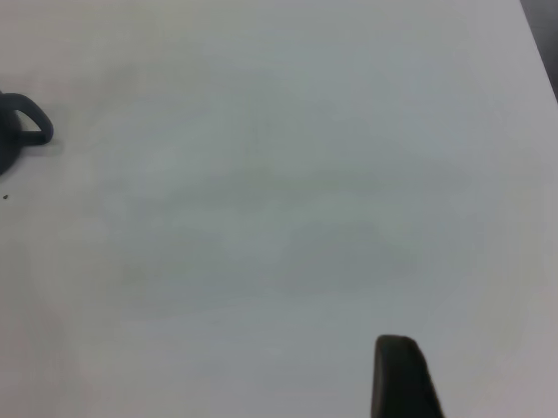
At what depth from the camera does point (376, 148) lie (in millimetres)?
576

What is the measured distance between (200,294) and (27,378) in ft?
0.480

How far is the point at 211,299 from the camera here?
502mm

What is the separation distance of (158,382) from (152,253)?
0.111 meters

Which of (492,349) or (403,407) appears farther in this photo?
(492,349)

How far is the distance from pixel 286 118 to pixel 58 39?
26.3 centimetres

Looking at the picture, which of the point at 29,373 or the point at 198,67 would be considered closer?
the point at 29,373

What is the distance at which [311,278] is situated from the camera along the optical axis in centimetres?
51.1

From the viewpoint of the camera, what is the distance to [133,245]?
20.76 inches

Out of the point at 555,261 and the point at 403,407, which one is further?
the point at 555,261

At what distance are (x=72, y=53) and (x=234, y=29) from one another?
0.172 metres

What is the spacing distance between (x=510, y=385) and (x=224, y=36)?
43.3 centimetres

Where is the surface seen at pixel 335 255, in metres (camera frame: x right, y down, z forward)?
(0.048, 0.040, 0.521)

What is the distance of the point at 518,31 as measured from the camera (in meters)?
0.650

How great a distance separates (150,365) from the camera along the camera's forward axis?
475 millimetres

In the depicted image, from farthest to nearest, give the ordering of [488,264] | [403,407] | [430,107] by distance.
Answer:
[430,107], [488,264], [403,407]

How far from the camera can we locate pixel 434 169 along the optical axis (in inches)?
22.21

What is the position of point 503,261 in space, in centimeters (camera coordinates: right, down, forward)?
(18.8, 4.4, 51.8)

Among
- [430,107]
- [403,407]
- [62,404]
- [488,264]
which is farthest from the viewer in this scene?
[430,107]

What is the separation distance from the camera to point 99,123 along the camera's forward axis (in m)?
0.593

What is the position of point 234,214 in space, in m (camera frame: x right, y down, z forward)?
(-0.039, 0.005, 0.542)

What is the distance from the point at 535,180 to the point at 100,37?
0.458m

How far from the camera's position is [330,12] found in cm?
66.6
